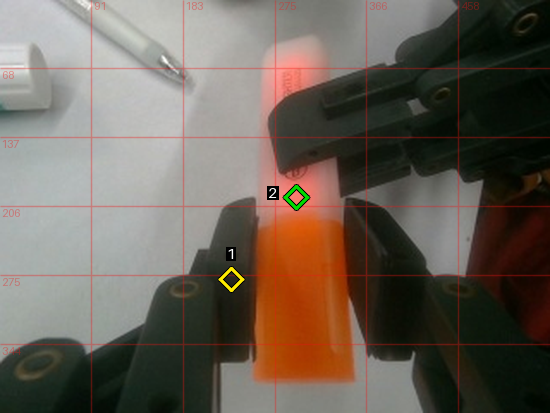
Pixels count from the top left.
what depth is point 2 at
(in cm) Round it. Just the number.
9
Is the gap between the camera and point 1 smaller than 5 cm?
No
